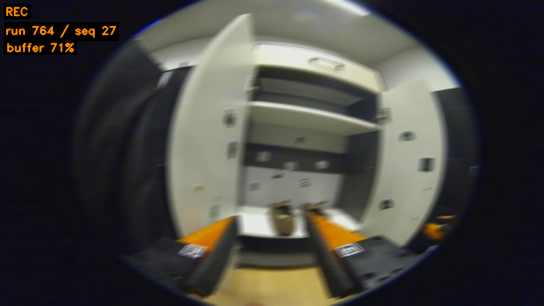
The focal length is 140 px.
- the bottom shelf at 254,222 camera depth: 441 mm
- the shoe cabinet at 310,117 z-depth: 426 mm
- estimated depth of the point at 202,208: 139 mm
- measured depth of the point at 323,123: 478 mm
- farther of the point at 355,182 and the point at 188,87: the point at 355,182
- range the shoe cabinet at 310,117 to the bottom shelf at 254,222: 471 mm
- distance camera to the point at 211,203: 170 mm
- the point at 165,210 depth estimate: 688 mm
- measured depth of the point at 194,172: 124 mm
